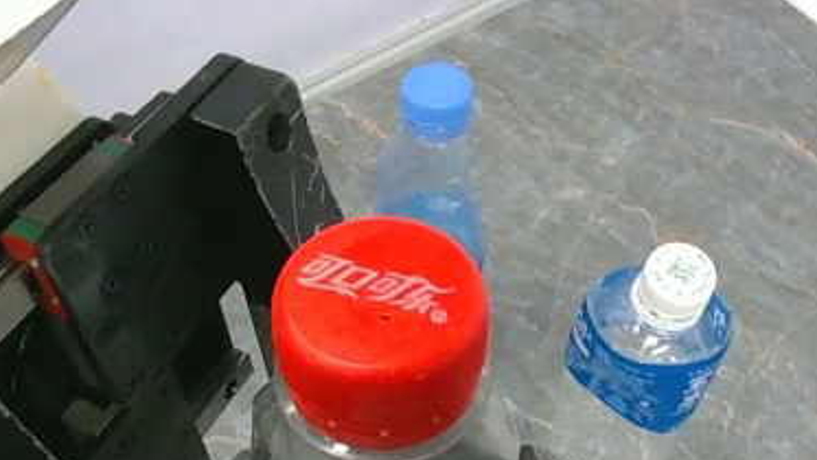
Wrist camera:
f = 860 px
If the white cap @ (671, 292) and the red cap @ (380, 309) got mixed up and traded places, where would the white cap @ (671, 292) sit relative to the red cap @ (380, 309) afterward, right or left?
A) left
B) right
A) left
If the gripper ignored the item closer to the image's top edge, which of the blue-capped bottle @ (423, 182) or the red cap @ (380, 309) would it pick?
A) the red cap
B) the blue-capped bottle
A) the red cap
Put a dot at the midpoint of the white cap @ (671, 292) and the blue-capped bottle @ (423, 182): is the white cap @ (671, 292) to the dot's left or right?
A) right
B) left
A) right
